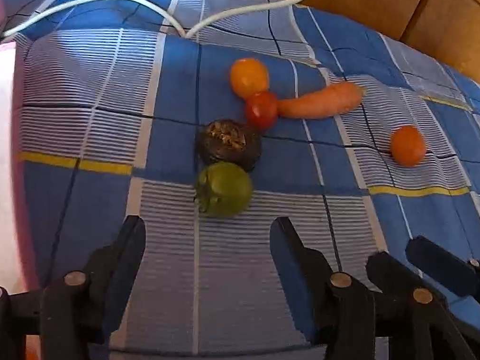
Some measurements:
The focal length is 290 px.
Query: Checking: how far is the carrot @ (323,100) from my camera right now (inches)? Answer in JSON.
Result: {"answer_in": 9.4}
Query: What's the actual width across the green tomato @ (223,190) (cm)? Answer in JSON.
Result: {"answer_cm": 3.2}
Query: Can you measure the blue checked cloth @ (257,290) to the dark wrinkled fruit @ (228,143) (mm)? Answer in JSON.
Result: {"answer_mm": 91}
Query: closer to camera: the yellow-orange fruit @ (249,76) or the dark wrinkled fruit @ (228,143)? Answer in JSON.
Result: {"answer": "dark wrinkled fruit"}
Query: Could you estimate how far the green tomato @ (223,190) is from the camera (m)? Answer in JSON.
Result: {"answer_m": 0.156}
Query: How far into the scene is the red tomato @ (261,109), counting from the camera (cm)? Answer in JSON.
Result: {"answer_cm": 21.6}
